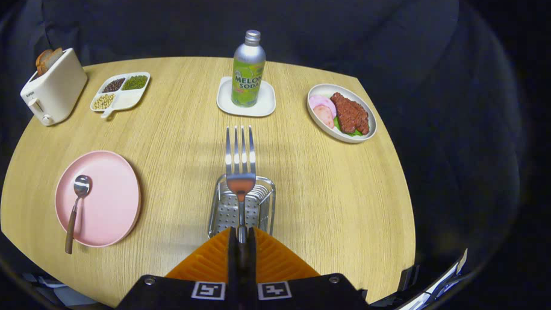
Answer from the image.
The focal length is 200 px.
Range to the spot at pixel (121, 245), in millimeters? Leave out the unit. 221
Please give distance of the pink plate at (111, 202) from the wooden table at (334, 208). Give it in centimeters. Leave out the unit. 40.6
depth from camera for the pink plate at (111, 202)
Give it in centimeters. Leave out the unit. 24.8
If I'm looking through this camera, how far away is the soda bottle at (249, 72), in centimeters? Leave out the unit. 34.1
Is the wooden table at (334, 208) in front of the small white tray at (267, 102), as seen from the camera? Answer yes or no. yes
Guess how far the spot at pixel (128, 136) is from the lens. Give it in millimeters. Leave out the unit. 333
